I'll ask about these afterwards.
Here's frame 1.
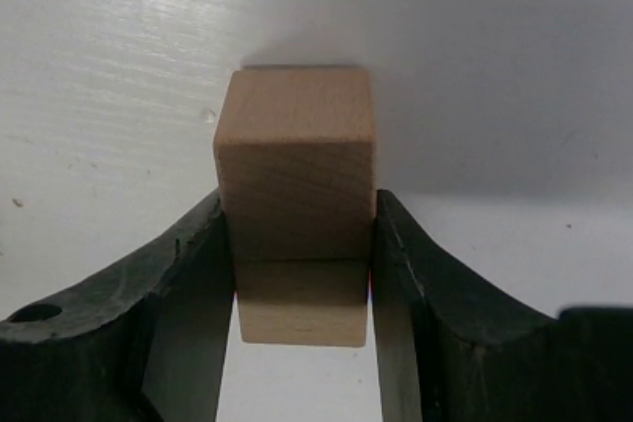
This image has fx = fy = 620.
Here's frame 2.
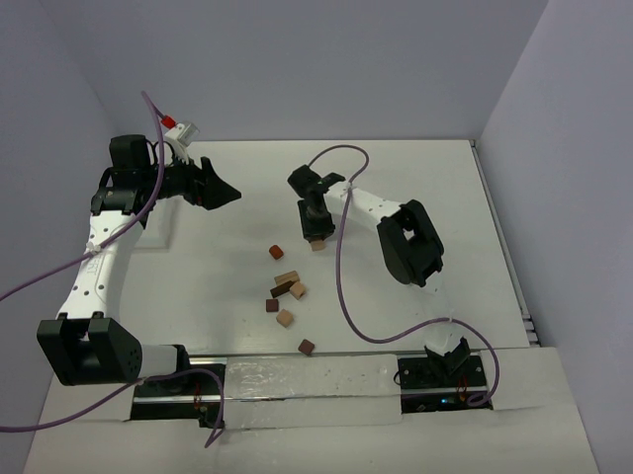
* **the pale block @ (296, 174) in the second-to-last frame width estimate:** 0.029 meters
